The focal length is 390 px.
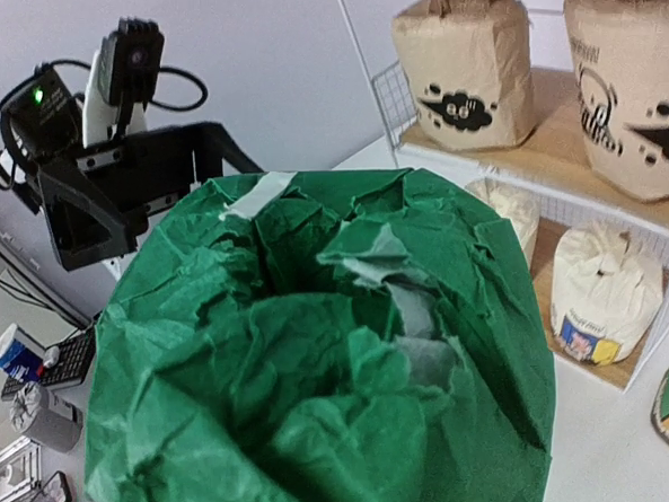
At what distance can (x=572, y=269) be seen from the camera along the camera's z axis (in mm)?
322

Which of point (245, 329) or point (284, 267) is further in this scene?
point (284, 267)

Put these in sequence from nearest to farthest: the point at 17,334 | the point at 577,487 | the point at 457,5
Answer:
the point at 457,5 → the point at 577,487 → the point at 17,334

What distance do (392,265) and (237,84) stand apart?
26.99 inches

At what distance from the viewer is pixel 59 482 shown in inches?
19.20

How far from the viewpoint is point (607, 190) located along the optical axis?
0.228m

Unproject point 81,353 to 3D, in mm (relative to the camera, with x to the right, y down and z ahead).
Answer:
(-526, 215, 672)

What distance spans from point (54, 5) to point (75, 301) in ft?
1.956

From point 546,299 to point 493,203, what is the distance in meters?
0.143

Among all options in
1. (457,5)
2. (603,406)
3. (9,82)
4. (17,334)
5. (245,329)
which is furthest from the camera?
(17,334)

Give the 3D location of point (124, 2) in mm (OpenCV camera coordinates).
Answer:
(-342, -410, 482)

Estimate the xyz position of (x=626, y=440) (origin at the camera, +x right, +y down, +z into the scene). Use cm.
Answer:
(31.6, 20.2, 30.0)

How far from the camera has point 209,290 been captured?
0.077m

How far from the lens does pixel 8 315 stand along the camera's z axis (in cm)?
69.2

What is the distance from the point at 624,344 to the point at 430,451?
0.384 metres

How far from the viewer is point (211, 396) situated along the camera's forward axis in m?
0.061

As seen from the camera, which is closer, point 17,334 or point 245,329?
point 245,329

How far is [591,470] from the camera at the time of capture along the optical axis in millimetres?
299

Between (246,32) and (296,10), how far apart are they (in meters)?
0.106

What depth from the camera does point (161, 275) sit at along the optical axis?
8.3 cm

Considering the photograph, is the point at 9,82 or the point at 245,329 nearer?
the point at 245,329

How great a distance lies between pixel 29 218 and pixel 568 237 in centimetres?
85.8

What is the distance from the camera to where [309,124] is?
0.779m
